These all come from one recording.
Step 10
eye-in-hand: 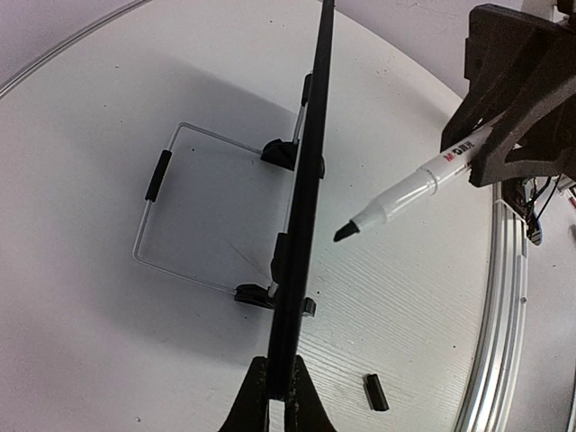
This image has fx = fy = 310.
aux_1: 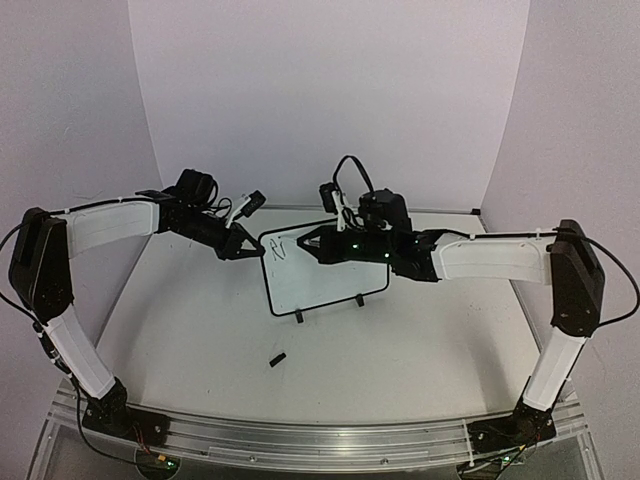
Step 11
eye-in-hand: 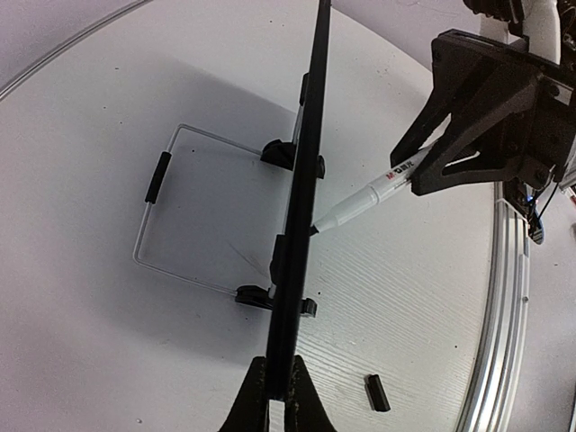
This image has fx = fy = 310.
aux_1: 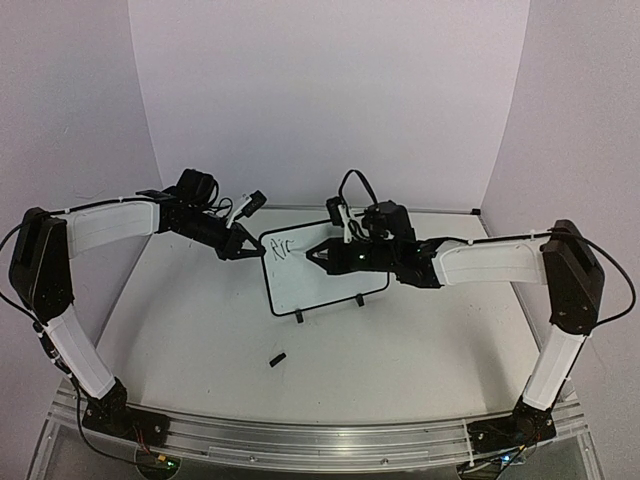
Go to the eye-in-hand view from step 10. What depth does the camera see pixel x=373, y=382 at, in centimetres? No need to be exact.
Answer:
26 cm
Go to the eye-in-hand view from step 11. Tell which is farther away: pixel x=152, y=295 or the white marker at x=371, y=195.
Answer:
Pixel x=152, y=295
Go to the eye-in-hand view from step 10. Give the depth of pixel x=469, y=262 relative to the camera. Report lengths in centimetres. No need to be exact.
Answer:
38 cm
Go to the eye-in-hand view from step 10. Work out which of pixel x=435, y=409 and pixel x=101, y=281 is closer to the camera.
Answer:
Pixel x=101, y=281
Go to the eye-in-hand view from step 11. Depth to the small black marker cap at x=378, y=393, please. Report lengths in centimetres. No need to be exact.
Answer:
26 cm
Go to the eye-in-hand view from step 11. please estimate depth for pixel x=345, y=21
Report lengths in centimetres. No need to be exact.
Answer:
57 cm
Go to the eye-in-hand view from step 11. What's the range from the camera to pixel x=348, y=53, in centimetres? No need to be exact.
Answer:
50 cm
